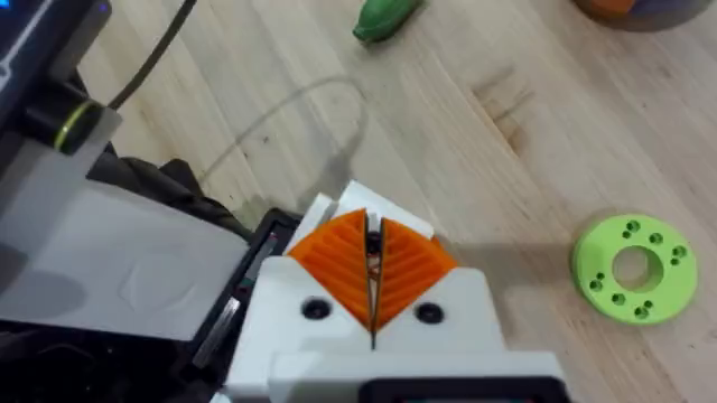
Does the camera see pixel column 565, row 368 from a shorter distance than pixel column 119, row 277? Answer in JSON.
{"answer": false}
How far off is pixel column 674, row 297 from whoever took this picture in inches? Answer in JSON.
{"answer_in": 12.8}
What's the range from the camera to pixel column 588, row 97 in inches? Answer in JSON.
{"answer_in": 14.8}
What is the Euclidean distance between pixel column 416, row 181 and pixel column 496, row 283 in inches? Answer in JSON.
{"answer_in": 4.7}
